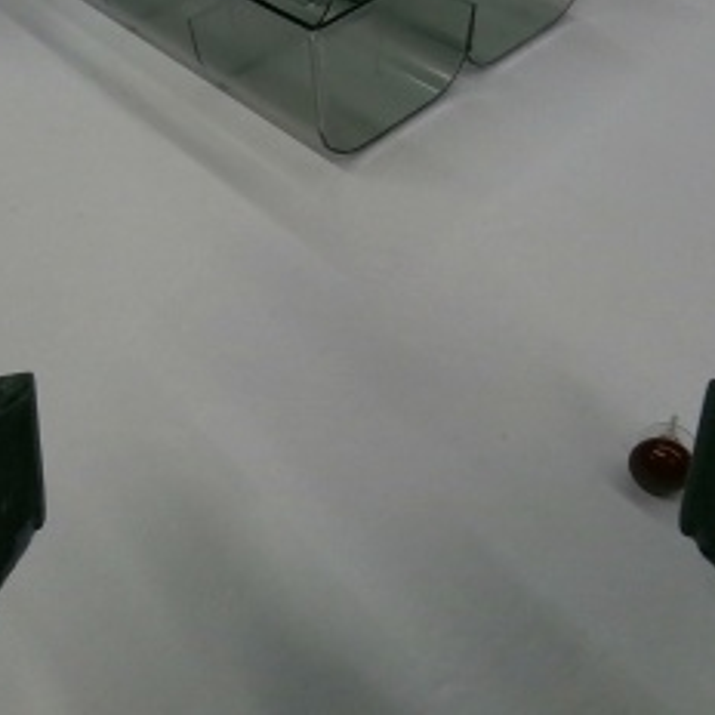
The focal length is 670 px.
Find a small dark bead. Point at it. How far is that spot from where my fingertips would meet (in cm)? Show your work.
Where the fingertips would meet: at (344, 384), depth ≈ 11.2 cm
Small dark bead: at (661, 457), depth ≈ 12.8 cm
Ahead = object depth - fingertip depth = 12.8 - 11.2 = 1.6 cm
Right of the fingertips ≈ 6.2 cm
Down from the fingertips ≈ 1.5 cm
Total distance = √(ahead² + right² + down²) = √(1.6² + 6.2² + 1.5²) = 6.6 cm
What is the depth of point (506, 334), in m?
0.156
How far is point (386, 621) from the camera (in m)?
0.122
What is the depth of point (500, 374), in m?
0.150
